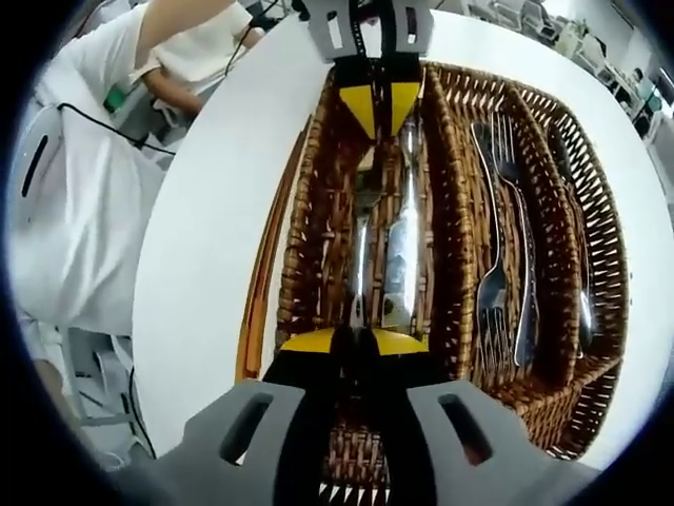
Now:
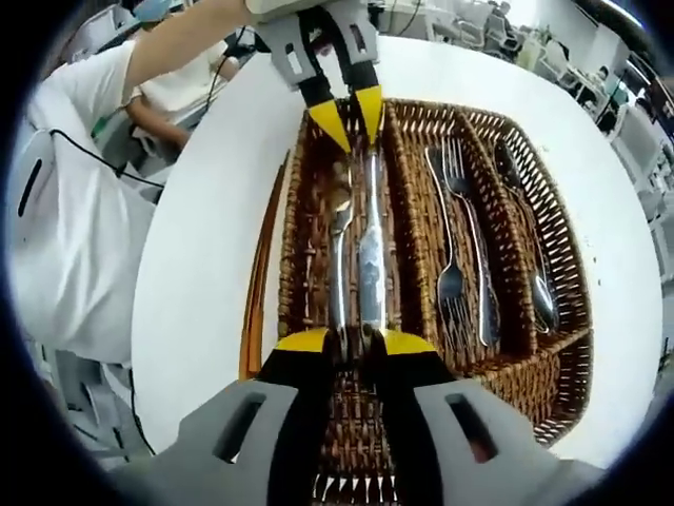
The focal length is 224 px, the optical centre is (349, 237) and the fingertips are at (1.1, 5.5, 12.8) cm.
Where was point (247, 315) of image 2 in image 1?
[248, 308]
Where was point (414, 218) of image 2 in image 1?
[463, 206]
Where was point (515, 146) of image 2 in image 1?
[567, 134]
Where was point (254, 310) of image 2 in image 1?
[256, 303]
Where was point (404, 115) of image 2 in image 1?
[448, 83]
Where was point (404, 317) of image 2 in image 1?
[434, 326]
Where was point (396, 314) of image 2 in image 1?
[425, 322]
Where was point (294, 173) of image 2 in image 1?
[311, 138]
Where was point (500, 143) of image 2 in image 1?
[552, 129]
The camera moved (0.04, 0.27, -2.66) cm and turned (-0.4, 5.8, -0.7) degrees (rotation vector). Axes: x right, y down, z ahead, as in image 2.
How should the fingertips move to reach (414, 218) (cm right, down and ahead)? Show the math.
Match in image 1: (463, 206)
Lens distortion: too large to triangulate
Estimated depth ≈ 14.8 cm
Right of the camera = (x - centre x) × depth / focal length = (414 - 349) × 14.8 / 224 = 4.3 cm
Down from the camera = (y - centre y) × depth / focal length = (218 - 237) × 14.8 / 224 = -1.3 cm
From the fingertips = (right, down, depth) - fingertips = (4.3, -1.3, 14.8) - (1.1, 5.5, 12.8) = (3.2, -6.8, 2.0) cm
Is that point where the fingertips would close? no
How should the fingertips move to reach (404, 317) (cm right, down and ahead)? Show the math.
Match in image 1: (434, 326)
Lens distortion: too large to triangulate
Estimated depth ≈ 14.2 cm
Right of the camera ≈ 3.8 cm
Down from the camera ≈ 5.5 cm
From the fingertips = (right, down, depth) - fingertips = (3.8, 5.5, 14.2) - (1.1, 5.5, 12.8) = (2.7, 0.0, 1.4) cm
Is that point where the fingertips would close? maybe
